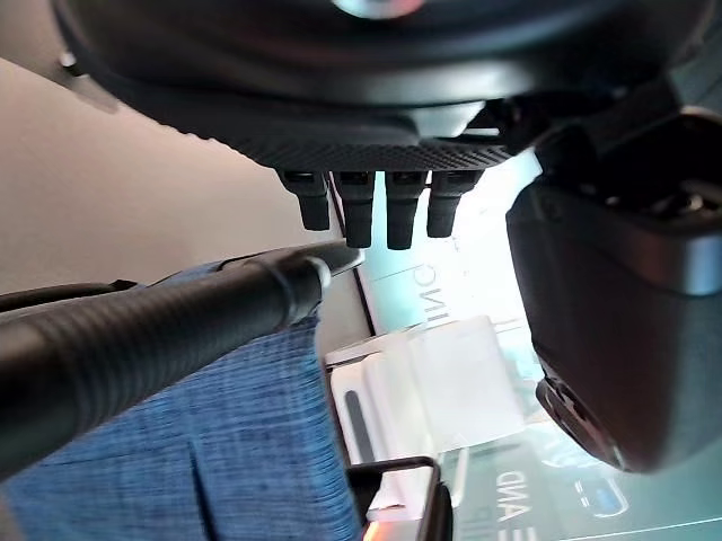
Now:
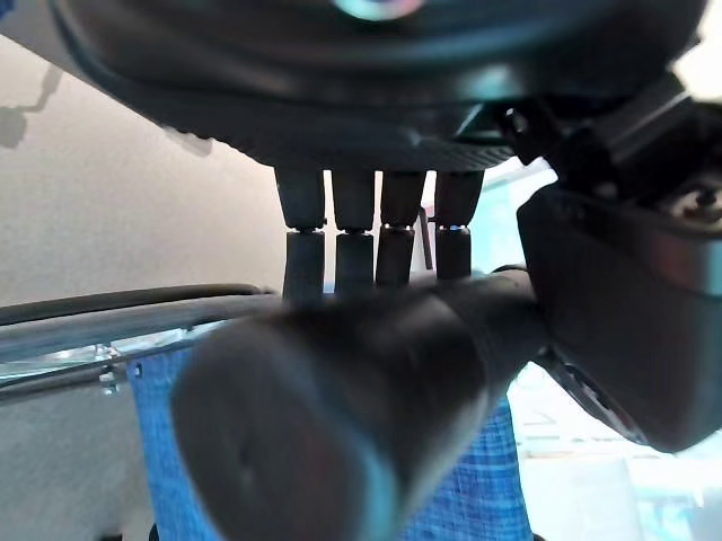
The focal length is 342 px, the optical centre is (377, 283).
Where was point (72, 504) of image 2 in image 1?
hidden
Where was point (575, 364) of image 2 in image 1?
on the gripper
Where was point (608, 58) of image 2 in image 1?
on the gripper
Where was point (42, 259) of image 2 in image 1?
[28, 231]
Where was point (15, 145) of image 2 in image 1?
out of view
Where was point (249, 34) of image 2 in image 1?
on the gripper
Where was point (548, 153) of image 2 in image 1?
on the gripper
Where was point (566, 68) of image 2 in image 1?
on the gripper
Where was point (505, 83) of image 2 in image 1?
on the gripper
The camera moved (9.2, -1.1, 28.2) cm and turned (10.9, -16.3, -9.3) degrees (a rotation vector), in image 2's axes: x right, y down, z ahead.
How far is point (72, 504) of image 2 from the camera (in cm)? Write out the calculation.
In image 1: hidden, so can't triangulate
Depth ≈ 51.2 cm
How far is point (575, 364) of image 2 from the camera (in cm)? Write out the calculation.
In image 1: it moves with the camera, so can't triangulate
Depth ≈ 6.9 cm
